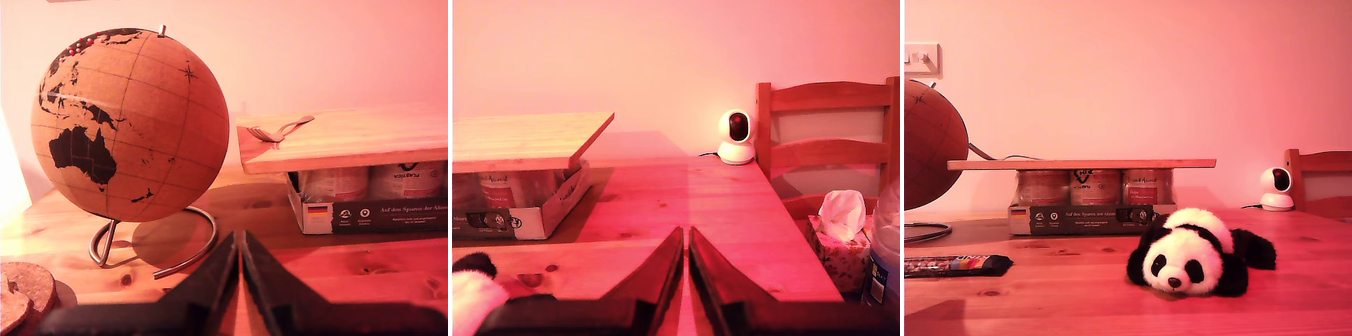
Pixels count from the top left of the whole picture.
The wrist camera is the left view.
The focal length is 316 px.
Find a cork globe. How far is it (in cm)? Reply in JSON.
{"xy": [129, 123], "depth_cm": 32.5}
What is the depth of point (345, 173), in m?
0.440
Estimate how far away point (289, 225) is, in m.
0.488
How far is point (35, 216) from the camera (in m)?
0.619
